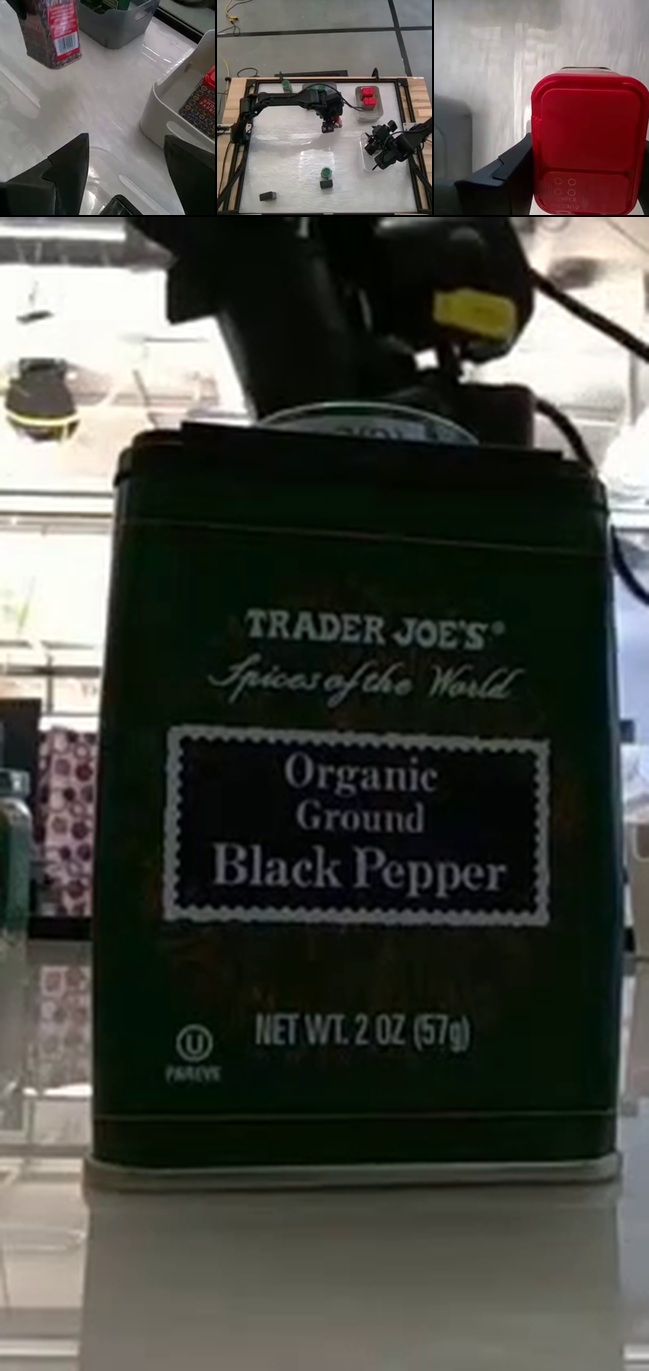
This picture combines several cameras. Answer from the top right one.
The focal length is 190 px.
What about the red-top spice box at column 590, row 140, within 1 cm of the jaw tips? no
